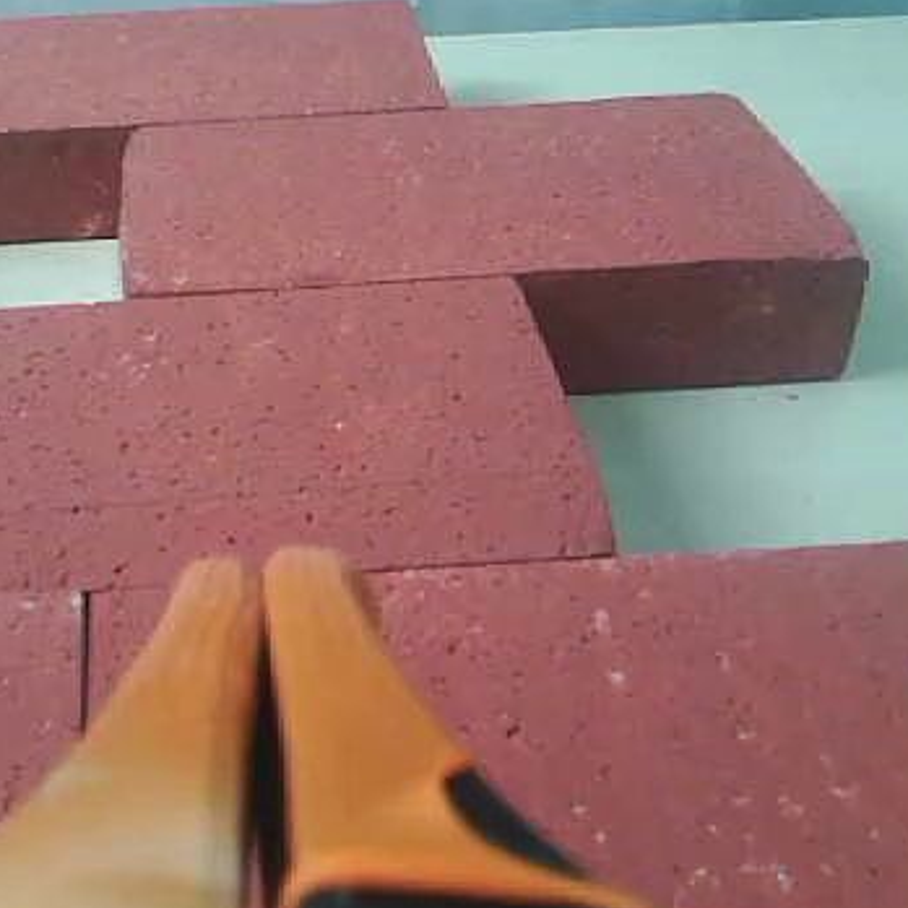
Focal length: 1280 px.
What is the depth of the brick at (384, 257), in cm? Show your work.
Actual span ≈ 23.1 cm
Edge pixels: (126, 272), (851, 232)
Span in pixels = √((851 − 126)² + (272 − 232)²) = 726 px
Distance from the camera = focal length × actual span ÷ span in pixels = 1280 × 23.1 ÷ 726 = 40.7 cm
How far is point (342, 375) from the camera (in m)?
0.359
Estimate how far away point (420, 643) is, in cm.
27.5
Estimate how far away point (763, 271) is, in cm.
40.2
